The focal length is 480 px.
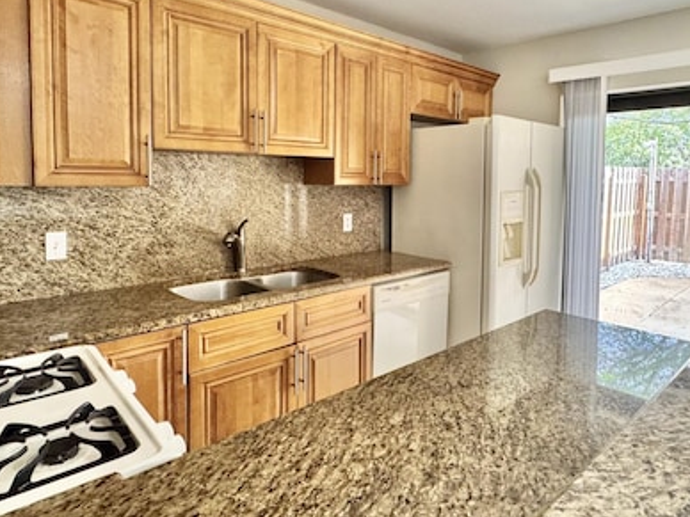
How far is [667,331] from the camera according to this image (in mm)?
2972

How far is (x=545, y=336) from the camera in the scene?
1.45 meters

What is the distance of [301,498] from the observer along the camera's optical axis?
748 millimetres

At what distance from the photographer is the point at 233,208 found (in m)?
2.66

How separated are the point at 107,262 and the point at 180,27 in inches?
42.3

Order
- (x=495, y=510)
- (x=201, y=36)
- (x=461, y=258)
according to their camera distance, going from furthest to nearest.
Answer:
1. (x=461, y=258)
2. (x=201, y=36)
3. (x=495, y=510)

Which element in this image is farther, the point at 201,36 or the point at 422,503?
the point at 201,36

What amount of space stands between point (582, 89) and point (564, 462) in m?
2.87

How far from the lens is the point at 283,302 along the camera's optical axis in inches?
88.3

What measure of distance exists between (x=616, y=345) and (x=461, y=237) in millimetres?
1562

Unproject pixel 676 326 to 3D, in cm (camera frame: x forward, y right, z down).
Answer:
(292, 209, 42)

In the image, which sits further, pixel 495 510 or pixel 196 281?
pixel 196 281

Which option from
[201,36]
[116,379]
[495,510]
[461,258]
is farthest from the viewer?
[461,258]

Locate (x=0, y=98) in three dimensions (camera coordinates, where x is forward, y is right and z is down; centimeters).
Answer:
(173, -117, -56)

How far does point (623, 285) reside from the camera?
319 cm

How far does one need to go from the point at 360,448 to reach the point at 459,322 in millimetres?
2207

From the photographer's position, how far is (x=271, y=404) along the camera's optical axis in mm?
2289

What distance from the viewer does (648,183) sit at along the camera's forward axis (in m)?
2.96

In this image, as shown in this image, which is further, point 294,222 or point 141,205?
point 294,222

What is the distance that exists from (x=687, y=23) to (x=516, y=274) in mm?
1769

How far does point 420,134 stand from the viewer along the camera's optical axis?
3.01m

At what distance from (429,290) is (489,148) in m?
0.90

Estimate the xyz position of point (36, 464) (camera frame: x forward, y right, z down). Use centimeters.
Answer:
(94, -52, 34)
